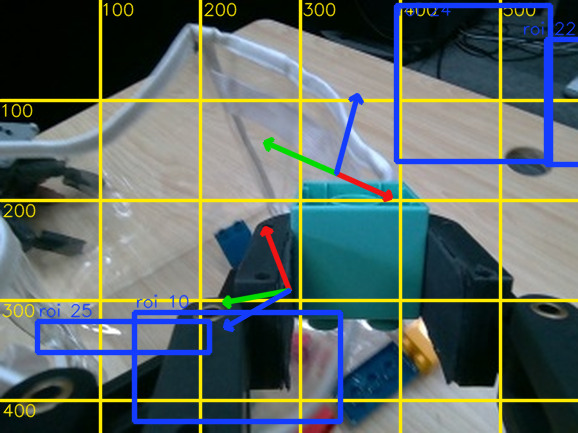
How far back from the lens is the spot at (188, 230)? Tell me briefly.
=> About 42.9 cm.
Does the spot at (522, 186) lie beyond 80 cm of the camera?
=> No.
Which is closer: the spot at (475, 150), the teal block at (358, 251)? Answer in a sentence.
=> It's the teal block at (358, 251).
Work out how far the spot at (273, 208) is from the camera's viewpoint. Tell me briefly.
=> Maybe 42.2 cm.
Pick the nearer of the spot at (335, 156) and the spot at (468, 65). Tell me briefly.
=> The spot at (335, 156), I think.
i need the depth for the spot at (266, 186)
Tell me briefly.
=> Around 40.9 cm.
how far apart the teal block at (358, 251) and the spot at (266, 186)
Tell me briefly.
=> 32.5 cm
